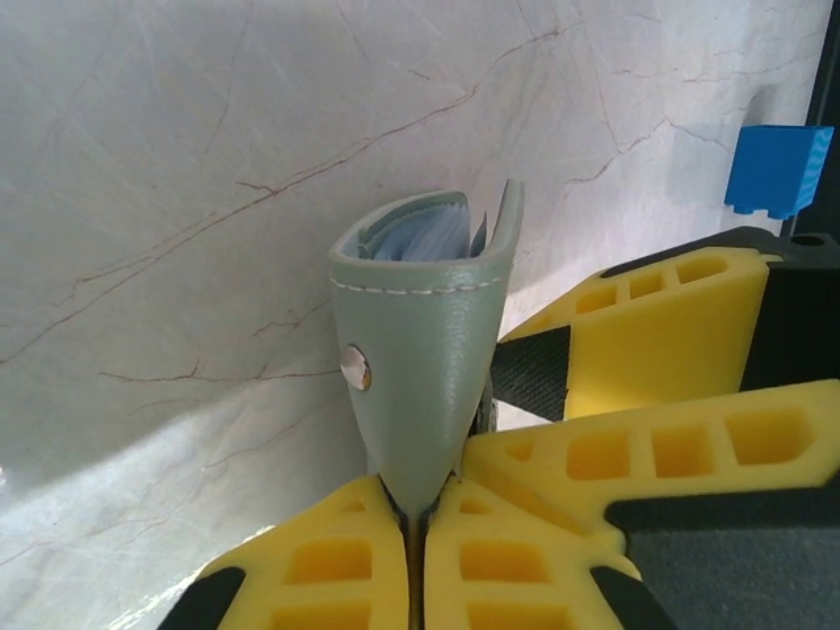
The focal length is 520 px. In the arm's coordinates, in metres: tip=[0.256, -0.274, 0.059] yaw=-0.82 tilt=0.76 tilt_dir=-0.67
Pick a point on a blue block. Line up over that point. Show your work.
Blue block: at (780, 160)
Going straight down, the gripper lands at: (293, 421)
Error right in the image ≈ 0.254 m
Error up in the image ≈ 0.048 m
Image right, in the arm's axes = (cos(yaw), sin(yaw)) = (cos(-0.82), sin(-0.82)) = (0.682, -0.731)
Image up, in the arm's axes = (-sin(yaw), cos(yaw)) = (0.731, 0.682)
Move = error right · image right + error up · image up = 0.254 · (0.682, -0.731) + 0.048 · (0.731, 0.682) = (0.208, -0.153) m
Target = tip + move = (0.256, -0.274) + (0.208, -0.153) = (0.464, -0.427) m
Distance to move = √(0.208² + (-0.153)²) = 0.258 m
Lined up to begin with (within 0.02 m)? 0.258 ≥ 0.02, so no
